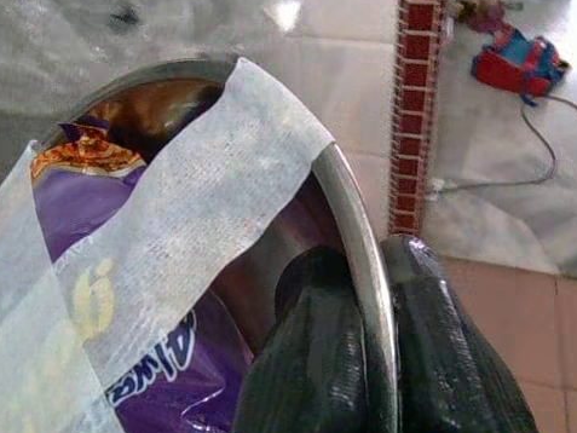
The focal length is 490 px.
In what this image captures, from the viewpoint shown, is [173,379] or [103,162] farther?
[103,162]

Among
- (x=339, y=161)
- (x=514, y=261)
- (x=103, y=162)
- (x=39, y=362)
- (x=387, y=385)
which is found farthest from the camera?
(x=514, y=261)

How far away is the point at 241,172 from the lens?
0.322ft

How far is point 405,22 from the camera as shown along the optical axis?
79.6 centimetres

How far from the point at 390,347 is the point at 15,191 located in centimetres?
12.4

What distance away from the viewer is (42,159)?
14.4 cm

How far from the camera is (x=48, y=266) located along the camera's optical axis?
123mm

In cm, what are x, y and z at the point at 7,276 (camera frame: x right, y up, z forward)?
(-7.3, -1.6, 13.3)

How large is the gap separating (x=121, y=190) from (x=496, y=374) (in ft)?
0.329

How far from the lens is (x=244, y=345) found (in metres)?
0.115

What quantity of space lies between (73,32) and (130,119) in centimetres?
26.1

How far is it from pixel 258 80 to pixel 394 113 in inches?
33.48

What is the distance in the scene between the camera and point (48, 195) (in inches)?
5.33

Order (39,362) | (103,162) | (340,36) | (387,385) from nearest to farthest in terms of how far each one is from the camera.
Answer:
(387,385) < (39,362) < (103,162) < (340,36)

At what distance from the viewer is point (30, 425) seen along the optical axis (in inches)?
4.31

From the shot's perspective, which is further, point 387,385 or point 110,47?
point 110,47

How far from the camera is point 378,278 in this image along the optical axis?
7.2cm

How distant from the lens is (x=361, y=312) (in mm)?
71

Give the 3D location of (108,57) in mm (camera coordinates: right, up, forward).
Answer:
(-133, 118, 381)

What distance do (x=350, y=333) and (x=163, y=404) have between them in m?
0.051

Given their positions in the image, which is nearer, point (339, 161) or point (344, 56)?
point (339, 161)

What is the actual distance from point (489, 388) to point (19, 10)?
37.4 cm

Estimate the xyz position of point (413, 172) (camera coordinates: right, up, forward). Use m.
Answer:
(0.250, 0.088, 0.978)
